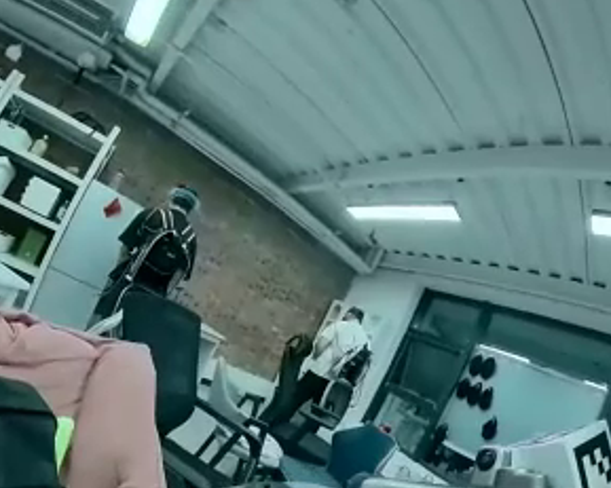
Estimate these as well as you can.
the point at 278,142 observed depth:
373.5 centimeters
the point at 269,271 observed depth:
443.3 centimeters
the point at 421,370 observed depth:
404.4 centimeters
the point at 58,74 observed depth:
268.4 centimeters
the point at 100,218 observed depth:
254.0 centimeters
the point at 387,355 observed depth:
423.9 centimeters
